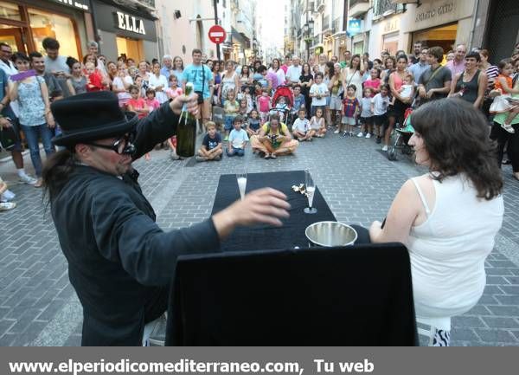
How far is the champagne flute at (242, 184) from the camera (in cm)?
280.3
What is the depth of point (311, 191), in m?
2.71
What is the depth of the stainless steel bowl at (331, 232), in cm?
206.1
